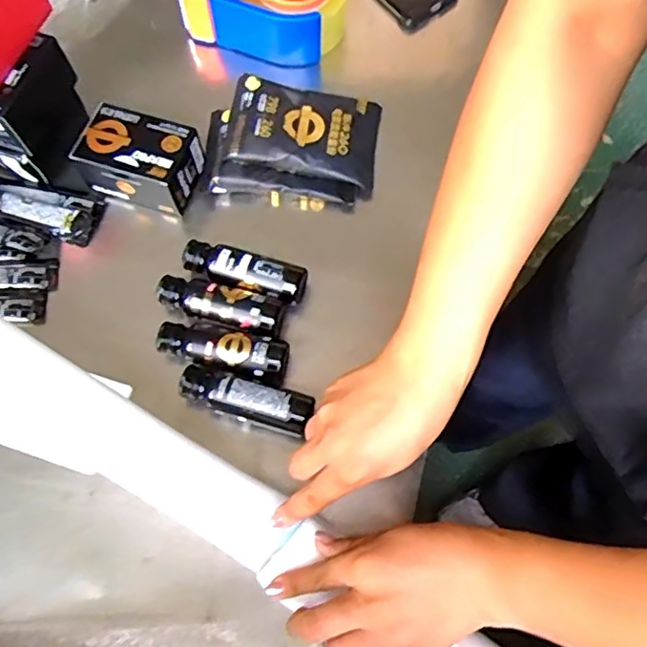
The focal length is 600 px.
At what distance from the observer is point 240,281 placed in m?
0.521

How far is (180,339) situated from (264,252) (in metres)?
0.119

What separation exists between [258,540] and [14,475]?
0.210 meters

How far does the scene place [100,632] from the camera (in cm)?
43.8

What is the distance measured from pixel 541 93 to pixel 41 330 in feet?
1.475

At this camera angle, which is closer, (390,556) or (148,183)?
(390,556)

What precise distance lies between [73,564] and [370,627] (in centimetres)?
24.3

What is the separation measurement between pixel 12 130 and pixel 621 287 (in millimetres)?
508

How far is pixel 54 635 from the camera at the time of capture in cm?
43.6

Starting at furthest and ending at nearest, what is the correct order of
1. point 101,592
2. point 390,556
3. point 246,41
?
point 246,41, point 101,592, point 390,556

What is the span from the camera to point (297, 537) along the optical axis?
448 mm

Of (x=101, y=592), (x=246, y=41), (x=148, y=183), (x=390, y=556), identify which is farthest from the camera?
(x=246, y=41)

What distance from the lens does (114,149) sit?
546 millimetres

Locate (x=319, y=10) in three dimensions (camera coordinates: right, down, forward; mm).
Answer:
(-4, -304, 585)

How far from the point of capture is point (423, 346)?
0.384 m

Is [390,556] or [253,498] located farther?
[253,498]

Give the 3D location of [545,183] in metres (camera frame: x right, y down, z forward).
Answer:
(0.130, -0.082, 0.354)

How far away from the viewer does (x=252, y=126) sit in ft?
1.832

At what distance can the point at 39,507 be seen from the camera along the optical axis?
48.7cm

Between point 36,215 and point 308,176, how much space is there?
262 mm

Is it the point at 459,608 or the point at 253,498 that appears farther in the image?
the point at 253,498

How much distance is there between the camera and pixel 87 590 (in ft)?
1.521

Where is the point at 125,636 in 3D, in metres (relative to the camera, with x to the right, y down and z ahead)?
(-0.141, 0.224, 0.429)
